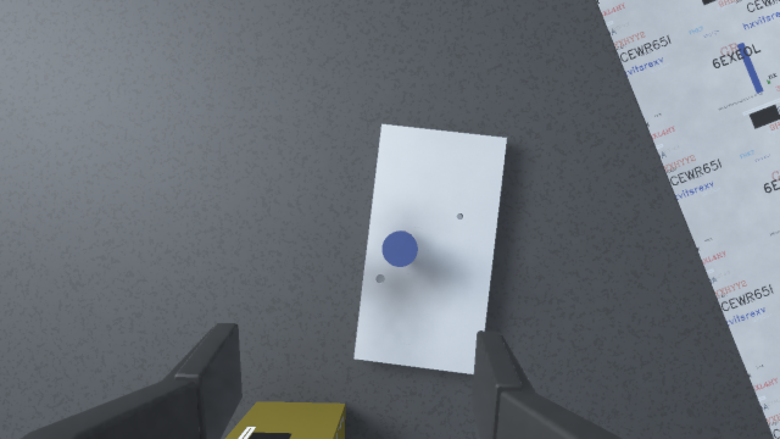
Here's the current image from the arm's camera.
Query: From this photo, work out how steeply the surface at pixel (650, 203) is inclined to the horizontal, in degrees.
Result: 0 deg
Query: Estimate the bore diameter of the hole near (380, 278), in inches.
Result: 0.2 inches
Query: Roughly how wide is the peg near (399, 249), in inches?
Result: 0.8 inches
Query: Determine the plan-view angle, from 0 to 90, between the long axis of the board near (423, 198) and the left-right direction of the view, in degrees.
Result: 83 deg
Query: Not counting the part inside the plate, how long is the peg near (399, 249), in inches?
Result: 1.6 inches
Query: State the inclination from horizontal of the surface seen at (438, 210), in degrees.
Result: 0 deg
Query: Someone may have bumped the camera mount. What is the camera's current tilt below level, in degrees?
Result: 88 deg
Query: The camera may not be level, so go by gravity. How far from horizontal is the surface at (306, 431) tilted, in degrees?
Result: 90 deg
